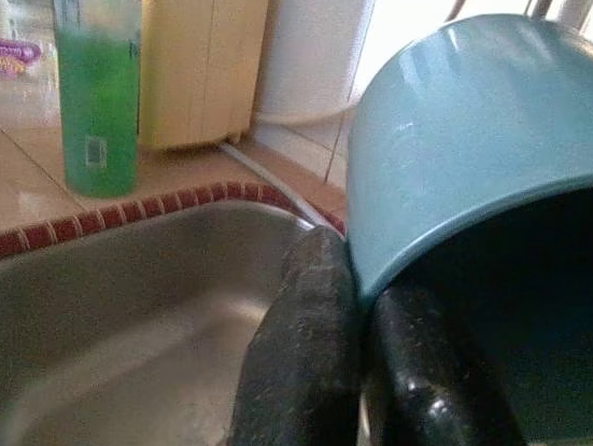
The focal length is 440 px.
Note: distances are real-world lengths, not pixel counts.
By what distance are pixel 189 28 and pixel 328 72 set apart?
0.502ft

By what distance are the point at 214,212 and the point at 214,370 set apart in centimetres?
16.3

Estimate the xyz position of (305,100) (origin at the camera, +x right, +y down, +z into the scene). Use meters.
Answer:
(0.010, -0.143, 0.510)

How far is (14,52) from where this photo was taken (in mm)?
497

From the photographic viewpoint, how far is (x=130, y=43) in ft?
1.10

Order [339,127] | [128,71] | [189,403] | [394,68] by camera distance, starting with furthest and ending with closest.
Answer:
[339,127] → [189,403] → [128,71] → [394,68]

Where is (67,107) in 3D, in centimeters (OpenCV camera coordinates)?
(-17.9, -9.0, 34.8)

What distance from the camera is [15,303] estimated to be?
0.32 m

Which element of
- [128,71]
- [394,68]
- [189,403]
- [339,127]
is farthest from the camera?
[339,127]

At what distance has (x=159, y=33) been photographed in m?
0.39

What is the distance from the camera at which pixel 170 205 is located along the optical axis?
41.1 cm

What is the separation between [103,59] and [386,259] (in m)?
0.33

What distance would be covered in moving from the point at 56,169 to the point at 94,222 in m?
0.09

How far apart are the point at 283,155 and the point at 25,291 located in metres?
0.32

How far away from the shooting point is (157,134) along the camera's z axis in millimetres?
436

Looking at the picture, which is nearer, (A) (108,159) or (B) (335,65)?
(A) (108,159)

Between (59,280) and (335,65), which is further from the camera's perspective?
(335,65)

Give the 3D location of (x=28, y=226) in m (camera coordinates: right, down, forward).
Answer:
(-0.199, 0.003, 0.331)

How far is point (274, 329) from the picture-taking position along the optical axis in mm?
54

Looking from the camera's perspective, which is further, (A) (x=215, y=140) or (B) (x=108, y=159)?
(A) (x=215, y=140)

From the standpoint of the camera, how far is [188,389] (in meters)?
0.43

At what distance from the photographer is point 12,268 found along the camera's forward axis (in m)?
0.31

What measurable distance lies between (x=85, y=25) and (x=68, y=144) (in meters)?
0.10
